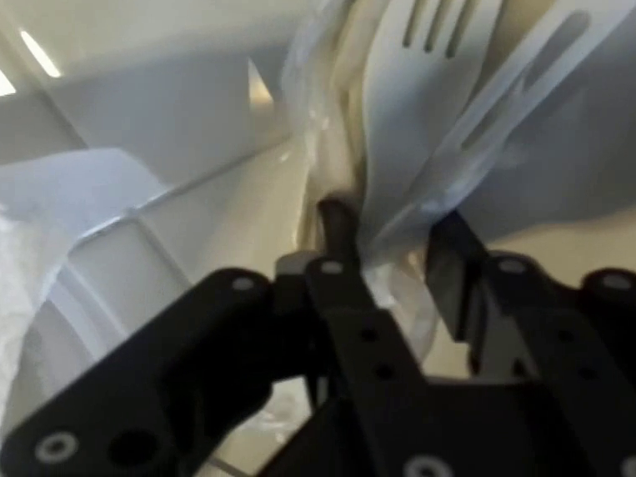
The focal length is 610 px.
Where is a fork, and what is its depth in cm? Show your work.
Position in the image: (422, 77)
Endpoints: (368, 53), (473, 86)
Apparent size = sqrt((473 - 368)**2 + (86 - 53)**2) = 110 px
Real size ~ 2.6 cm
Distance from the camera = focal length * real size / apparent size = 610 * 2.6 / 110 = 14.4 cm
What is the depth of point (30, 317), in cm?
12.2
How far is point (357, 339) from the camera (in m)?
0.097
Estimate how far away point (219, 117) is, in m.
0.168
